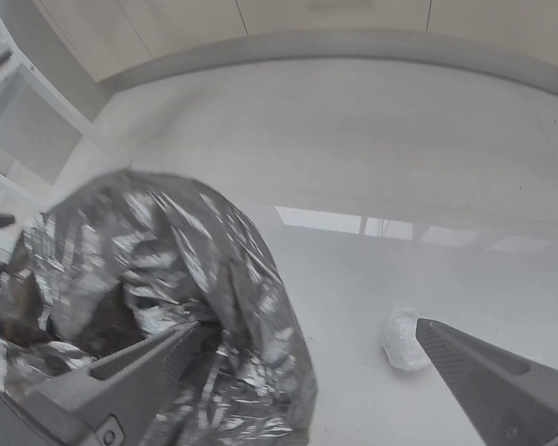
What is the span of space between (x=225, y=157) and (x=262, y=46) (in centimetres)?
39.4

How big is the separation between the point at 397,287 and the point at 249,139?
41.4 centimetres

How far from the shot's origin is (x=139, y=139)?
627 millimetres

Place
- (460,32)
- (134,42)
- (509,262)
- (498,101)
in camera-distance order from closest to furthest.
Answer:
(509,262) < (460,32) < (498,101) < (134,42)

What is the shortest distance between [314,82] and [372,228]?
16.36 inches

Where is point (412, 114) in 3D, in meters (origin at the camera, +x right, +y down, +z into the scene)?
(0.282, -0.233, 0.406)

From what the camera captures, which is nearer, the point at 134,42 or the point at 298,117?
the point at 298,117

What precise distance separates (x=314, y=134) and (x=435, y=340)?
1.446 feet

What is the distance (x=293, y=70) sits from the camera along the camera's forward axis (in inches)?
22.17

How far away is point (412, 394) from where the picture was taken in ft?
0.765

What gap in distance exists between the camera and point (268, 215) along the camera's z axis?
0.402 metres

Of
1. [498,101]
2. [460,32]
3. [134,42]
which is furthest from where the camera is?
[134,42]

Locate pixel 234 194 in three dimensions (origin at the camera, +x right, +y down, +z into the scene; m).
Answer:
(-0.088, -0.055, 0.442)

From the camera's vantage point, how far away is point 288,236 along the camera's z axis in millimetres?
377

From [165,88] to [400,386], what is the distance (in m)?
1.030

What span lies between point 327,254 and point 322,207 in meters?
0.082

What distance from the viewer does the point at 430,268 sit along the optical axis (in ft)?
0.963

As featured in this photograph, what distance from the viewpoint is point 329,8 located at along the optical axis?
38.3cm

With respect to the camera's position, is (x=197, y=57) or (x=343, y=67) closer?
(x=343, y=67)

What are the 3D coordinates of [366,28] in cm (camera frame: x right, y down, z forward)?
(19.8, -46.0, 40.6)

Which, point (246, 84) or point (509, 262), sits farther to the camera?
point (246, 84)

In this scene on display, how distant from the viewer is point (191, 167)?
19.87 inches

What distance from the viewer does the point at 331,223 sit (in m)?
0.366
